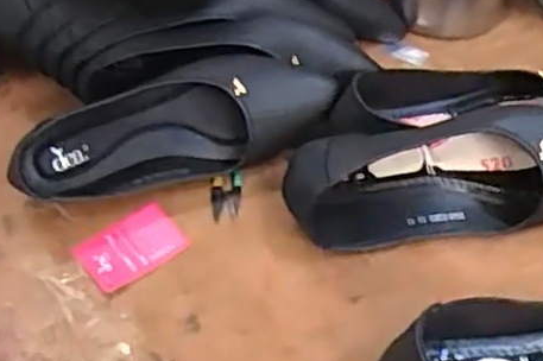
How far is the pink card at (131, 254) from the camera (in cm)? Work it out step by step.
Endpoints: (88, 275), (175, 223)
Actual span ≈ 7.9 cm
Apparent span = √((175 − 88)² + (275 − 223)²) = 101 px
Focal length ≈ 760 px
Depth = focal length × actual span / apparent span = 760 × 7.9 / 101 = 59.4 cm
